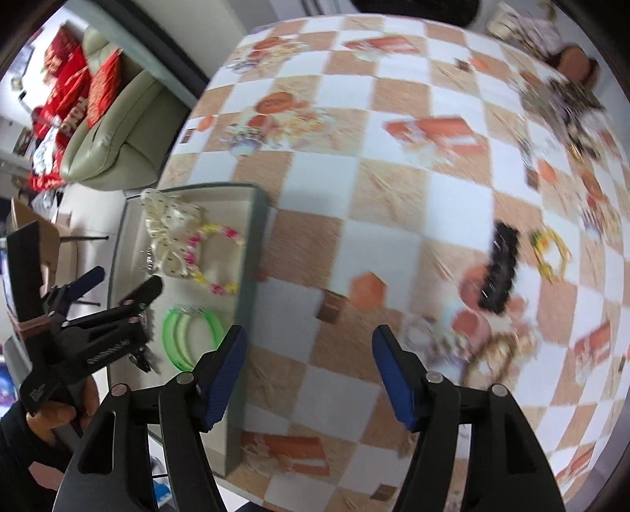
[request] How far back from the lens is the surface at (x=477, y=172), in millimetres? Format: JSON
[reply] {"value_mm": 175}
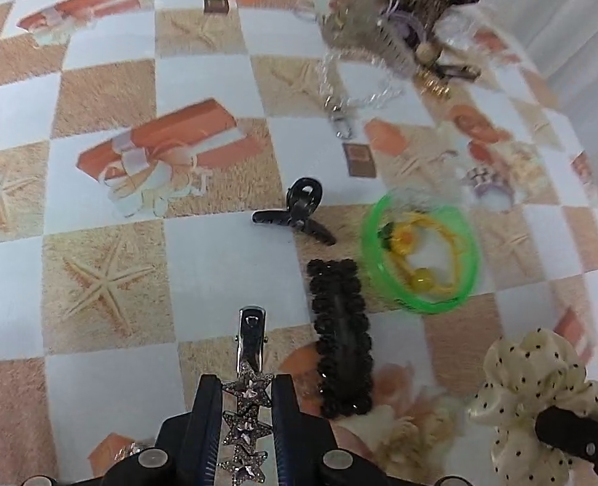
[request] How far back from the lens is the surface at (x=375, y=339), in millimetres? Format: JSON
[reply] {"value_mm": 193}
